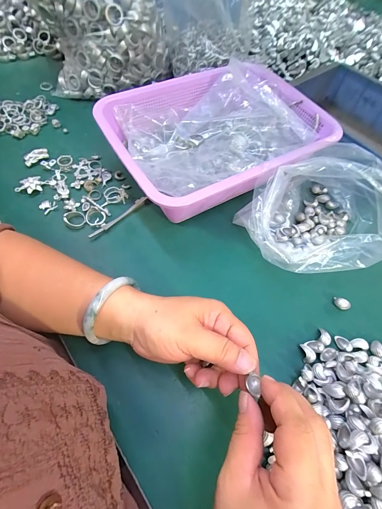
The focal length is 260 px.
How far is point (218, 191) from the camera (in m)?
0.354
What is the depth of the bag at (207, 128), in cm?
39.6
